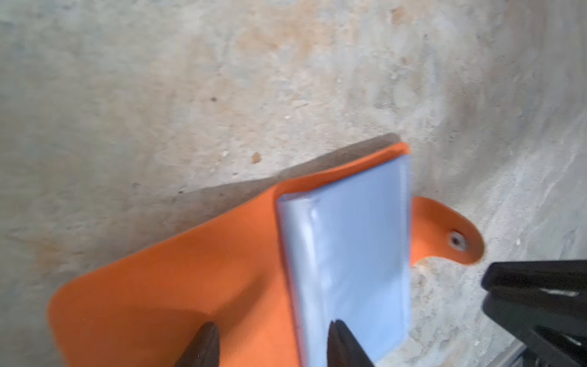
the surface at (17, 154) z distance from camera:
7 cm
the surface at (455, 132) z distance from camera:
17 cm
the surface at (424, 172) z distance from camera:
16 cm
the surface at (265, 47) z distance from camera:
10 cm
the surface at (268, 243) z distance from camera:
11 cm
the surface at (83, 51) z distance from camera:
7 cm
